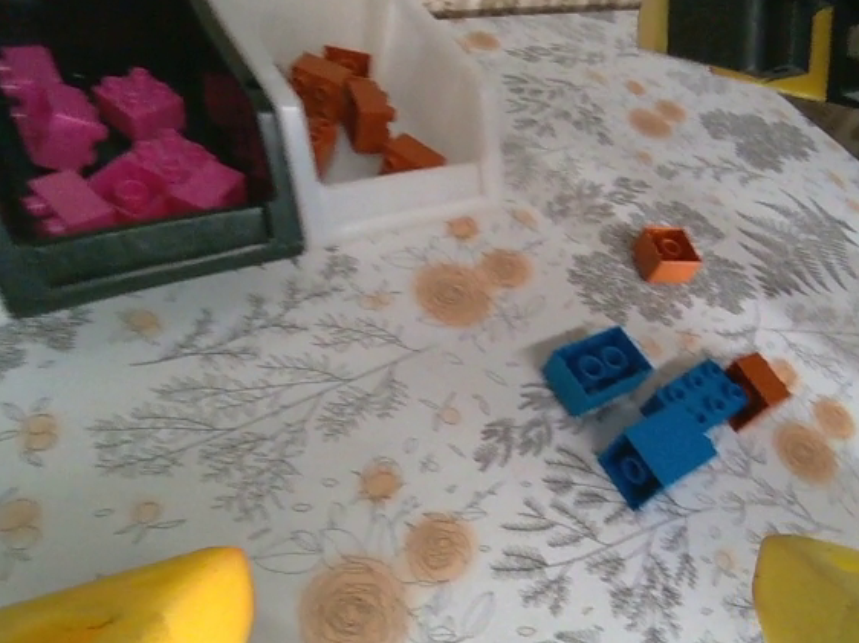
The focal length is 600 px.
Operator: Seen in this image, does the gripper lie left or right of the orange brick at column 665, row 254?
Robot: left
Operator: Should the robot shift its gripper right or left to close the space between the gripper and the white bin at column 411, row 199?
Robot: left
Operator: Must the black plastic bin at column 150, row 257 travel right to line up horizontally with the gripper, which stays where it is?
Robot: yes
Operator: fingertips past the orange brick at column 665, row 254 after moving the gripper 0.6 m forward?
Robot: yes
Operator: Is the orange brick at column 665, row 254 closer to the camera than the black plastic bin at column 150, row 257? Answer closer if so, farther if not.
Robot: farther
